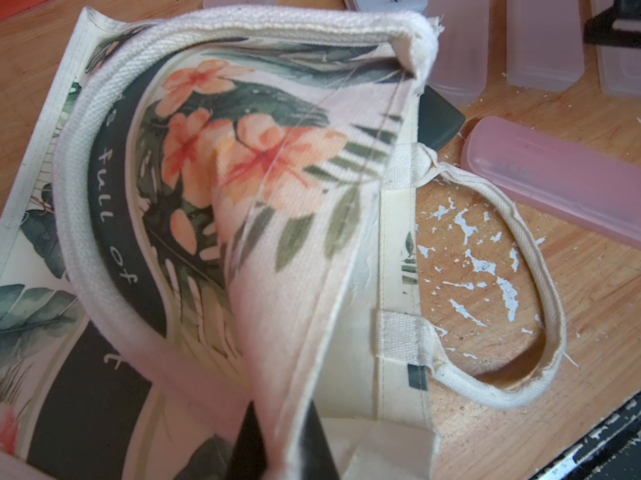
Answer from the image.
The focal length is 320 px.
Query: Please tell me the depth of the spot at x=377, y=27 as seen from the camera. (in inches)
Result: about 4.8 in
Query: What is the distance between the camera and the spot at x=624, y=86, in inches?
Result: about 16.2 in
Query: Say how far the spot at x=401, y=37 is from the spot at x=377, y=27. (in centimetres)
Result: about 0.9 cm
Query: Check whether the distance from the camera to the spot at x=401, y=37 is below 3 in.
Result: no
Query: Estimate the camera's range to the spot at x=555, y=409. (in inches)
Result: about 12.1 in
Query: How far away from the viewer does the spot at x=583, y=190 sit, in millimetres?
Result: about 359 mm
